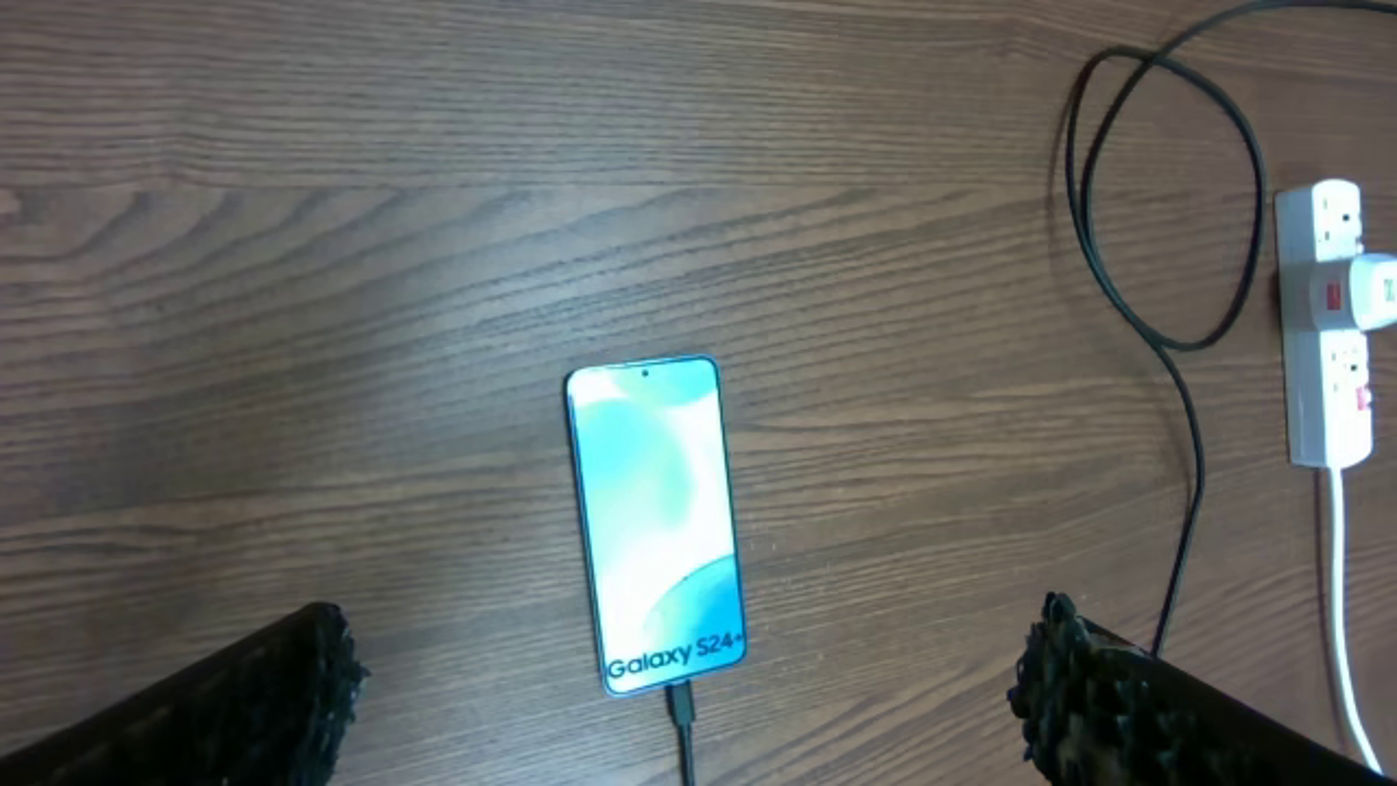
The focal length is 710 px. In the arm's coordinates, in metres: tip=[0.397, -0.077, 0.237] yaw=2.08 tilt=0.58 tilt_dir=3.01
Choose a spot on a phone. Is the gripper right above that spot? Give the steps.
Phone: at (647, 402)
Where the gripper would land: (500, 464)
Gap right in the image ≈ 0.066 m
Gap up in the image ≈ 0.028 m
Image right, in the arm's axes = (cos(yaw), sin(yaw)) = (cos(2.08), sin(2.08)) = (-0.487, 0.873)
Image up, in the arm's axes = (-sin(yaw), cos(yaw)) = (-0.873, -0.487)
Move = gap right × image right + gap up × image up = 0.066 × (-0.487, 0.873) + 0.028 × (-0.873, -0.487) = (-0.057, 0.044) m
Target = tip + move = (0.397, -0.077) + (-0.057, 0.044) = (0.340, -0.033) m
Length of the move = √((-0.057)² + 0.044²) = 0.072 m
Lined up (within 0.02 m)? 0.072 ≥ 0.02, so no
